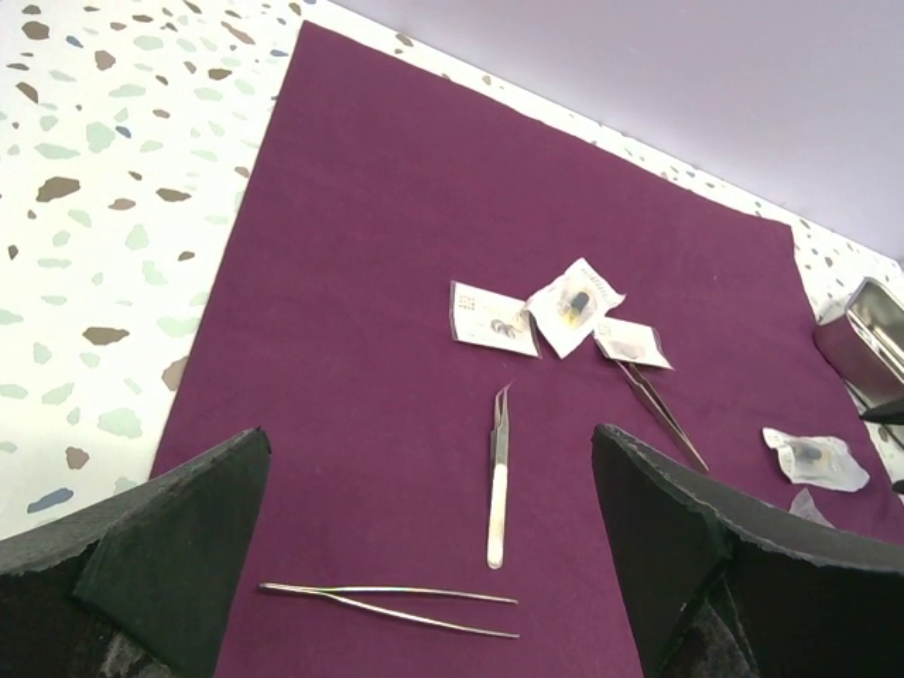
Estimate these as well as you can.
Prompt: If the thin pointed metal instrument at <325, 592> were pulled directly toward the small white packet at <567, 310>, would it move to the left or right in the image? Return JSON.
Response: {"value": "right"}

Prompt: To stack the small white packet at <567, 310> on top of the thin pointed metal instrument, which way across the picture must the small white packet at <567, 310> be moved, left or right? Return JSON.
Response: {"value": "left"}

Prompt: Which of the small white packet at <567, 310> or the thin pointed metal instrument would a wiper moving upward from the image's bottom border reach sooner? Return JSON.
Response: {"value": "the thin pointed metal instrument"}

